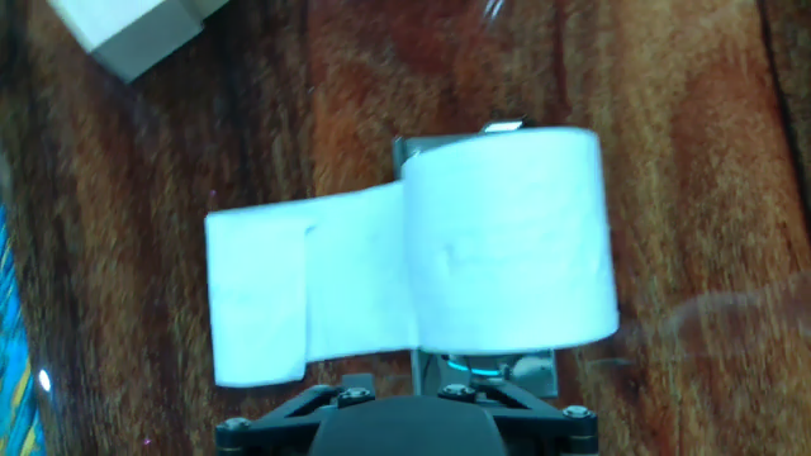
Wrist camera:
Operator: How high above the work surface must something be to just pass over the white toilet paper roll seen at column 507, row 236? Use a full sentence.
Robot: Measured up from the work surface, the highest point of the white toilet paper roll seen at column 507, row 236 is at 11.9 cm.
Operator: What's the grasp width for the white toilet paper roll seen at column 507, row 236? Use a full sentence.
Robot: The true width of the white toilet paper roll seen at column 507, row 236 is 10.6 cm.
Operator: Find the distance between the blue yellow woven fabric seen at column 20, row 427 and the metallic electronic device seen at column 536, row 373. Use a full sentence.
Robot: Between the blue yellow woven fabric seen at column 20, row 427 and the metallic electronic device seen at column 536, row 373, the distance is 33.6 cm.
